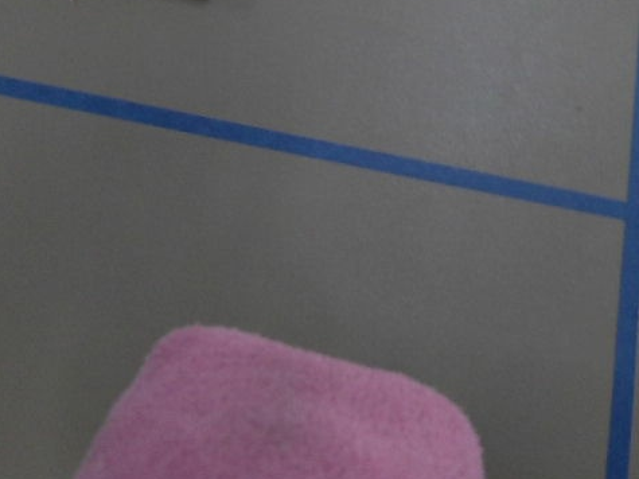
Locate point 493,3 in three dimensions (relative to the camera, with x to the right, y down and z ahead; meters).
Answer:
(0.092, -0.125, 0.330)

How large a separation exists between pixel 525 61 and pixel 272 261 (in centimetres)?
16.7

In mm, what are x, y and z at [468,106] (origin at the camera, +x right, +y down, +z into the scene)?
(75, -66, 310)

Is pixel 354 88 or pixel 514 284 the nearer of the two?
pixel 514 284

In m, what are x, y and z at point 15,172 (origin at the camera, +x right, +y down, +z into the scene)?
(-0.138, -0.030, 0.295)

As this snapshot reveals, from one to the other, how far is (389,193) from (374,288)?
4.7 centimetres

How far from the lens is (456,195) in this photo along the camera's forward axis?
11.61 inches

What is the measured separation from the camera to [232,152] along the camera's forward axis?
0.983 ft

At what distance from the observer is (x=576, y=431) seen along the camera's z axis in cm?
26.1

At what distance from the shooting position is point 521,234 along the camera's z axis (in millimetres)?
289

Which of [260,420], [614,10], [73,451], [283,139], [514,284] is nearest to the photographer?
[260,420]

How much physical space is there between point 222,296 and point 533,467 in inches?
6.05

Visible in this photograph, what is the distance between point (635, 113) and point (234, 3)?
0.695 feet

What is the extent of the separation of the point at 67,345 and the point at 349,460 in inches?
7.64

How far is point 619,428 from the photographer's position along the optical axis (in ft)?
0.860

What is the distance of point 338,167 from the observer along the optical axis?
11.75 inches

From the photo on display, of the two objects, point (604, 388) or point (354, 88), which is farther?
point (354, 88)

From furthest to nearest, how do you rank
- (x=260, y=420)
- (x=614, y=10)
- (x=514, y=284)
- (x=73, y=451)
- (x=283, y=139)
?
(x=614, y=10)
(x=283, y=139)
(x=514, y=284)
(x=73, y=451)
(x=260, y=420)

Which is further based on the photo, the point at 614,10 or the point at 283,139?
the point at 614,10

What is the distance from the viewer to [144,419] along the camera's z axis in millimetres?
130

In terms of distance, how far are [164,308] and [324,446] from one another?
177 mm

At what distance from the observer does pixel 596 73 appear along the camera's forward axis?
318mm

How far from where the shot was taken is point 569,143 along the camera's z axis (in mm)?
305
